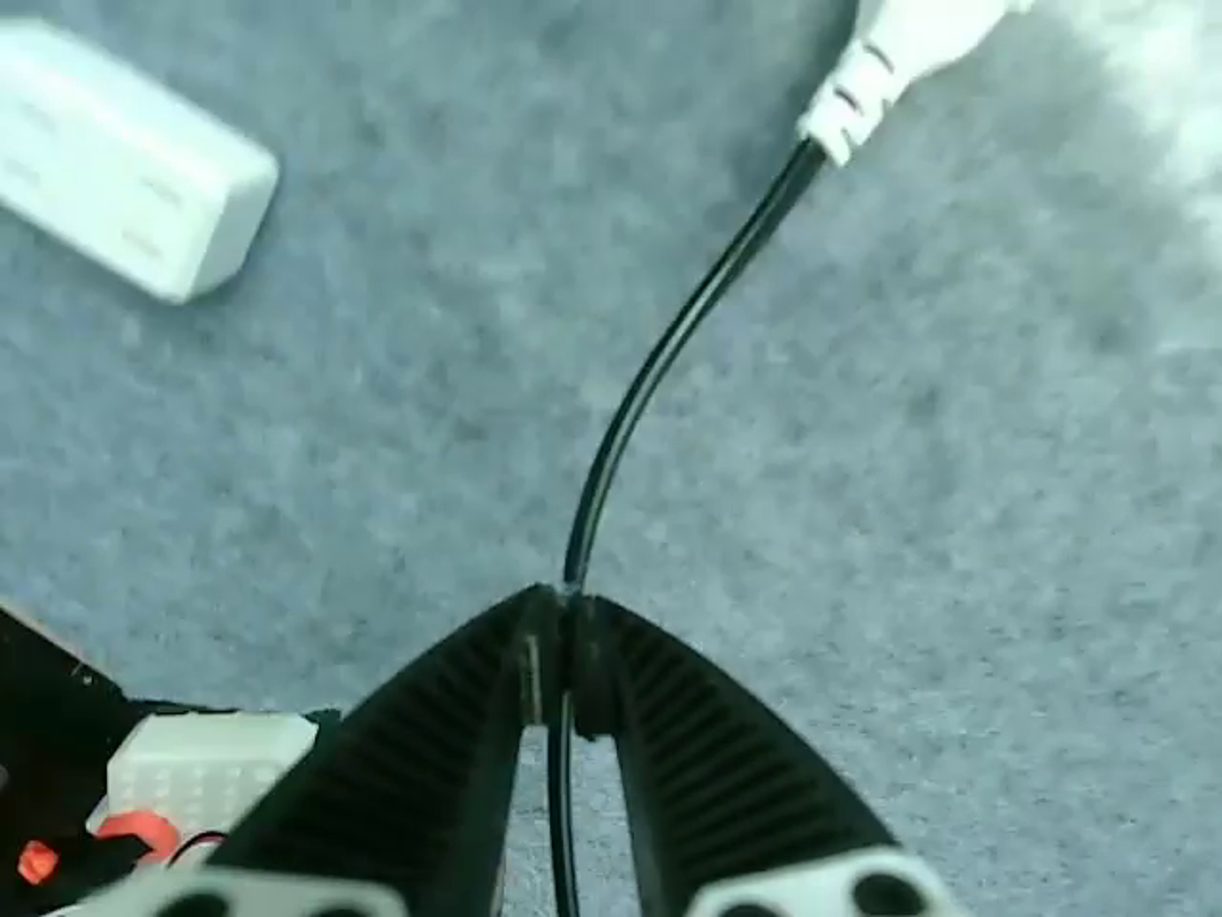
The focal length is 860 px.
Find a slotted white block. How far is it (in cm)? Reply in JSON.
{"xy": [125, 182], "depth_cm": 14.0}
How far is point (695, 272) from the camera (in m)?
0.159
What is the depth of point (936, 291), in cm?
15.7
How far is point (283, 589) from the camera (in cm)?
21.3
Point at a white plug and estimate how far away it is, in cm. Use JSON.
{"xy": [898, 50], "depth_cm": 13.4}
